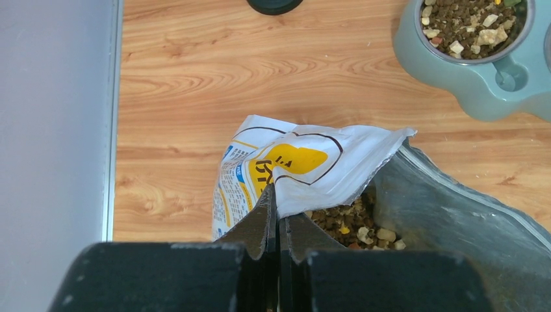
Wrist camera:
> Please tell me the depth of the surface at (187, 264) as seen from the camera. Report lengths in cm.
3.3 cm
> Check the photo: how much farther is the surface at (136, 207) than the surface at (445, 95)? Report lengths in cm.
7.4 cm
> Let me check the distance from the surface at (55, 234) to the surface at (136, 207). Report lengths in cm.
12.1 cm
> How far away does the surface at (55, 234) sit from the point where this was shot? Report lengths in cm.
43.4 cm
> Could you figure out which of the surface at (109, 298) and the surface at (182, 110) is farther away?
The surface at (182, 110)
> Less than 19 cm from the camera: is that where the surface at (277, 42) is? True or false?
False
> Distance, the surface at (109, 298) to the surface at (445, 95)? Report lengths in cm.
45.1 cm
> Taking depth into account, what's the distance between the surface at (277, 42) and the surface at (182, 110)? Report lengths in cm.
19.1 cm
